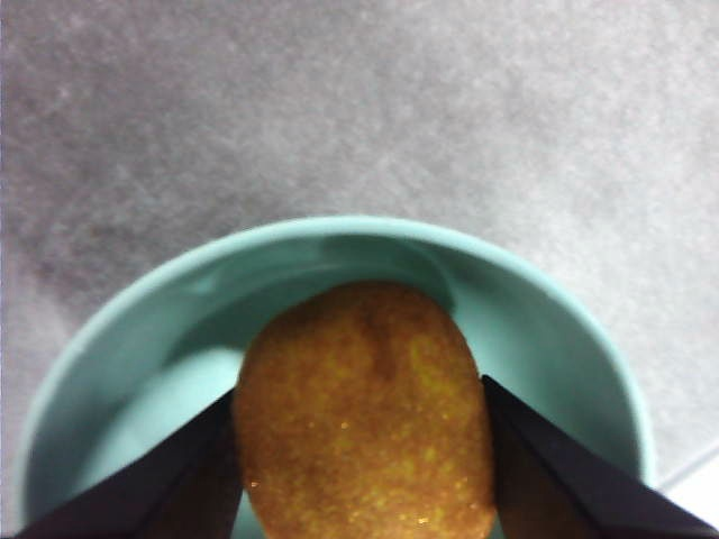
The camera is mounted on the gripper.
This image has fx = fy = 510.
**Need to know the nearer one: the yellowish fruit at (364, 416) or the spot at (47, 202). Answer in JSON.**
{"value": "yellowish fruit at (364, 416)"}

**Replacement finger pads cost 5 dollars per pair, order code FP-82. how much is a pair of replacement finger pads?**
5 dollars

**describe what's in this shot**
A close-up of a rounded object between two dark gripper fingers, with a teal bowl and a speckled grey surface behind it.

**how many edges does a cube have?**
A cube has 12 edges.

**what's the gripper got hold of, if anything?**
It's holding a rounded brownish-orange object that looks like a kiwifruit.

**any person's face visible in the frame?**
No, no face visible.

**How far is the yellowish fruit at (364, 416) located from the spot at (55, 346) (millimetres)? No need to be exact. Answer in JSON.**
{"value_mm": 103}

